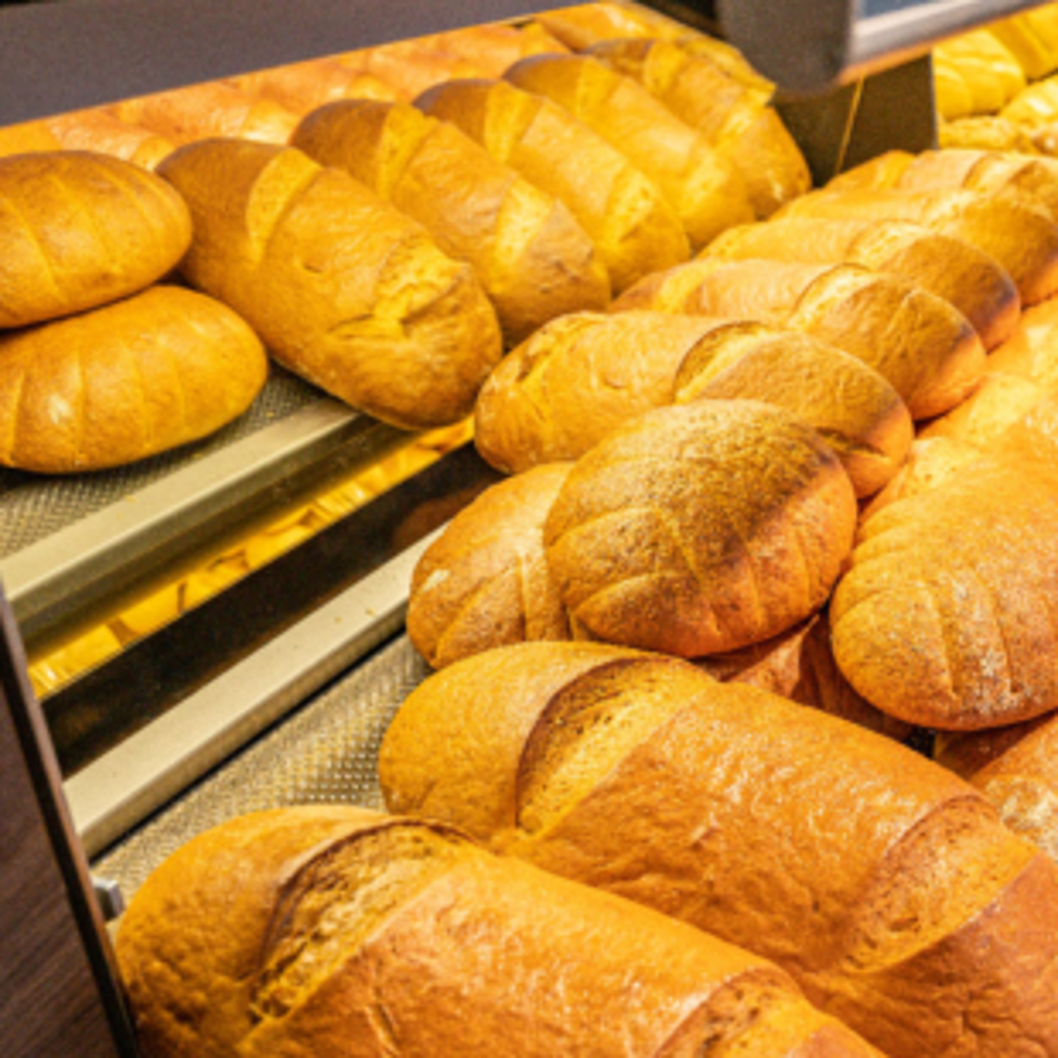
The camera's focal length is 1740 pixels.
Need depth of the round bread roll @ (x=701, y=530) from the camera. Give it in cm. ~70.1 centimeters.
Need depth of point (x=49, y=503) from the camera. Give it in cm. ~77.5 centimeters.
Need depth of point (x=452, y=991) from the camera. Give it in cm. ~54.1 centimeters.
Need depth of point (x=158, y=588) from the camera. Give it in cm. ~77.1 centimeters.
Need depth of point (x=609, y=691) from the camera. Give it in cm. ~66.4 centimeters.
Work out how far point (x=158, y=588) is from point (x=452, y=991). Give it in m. ~0.311 meters.
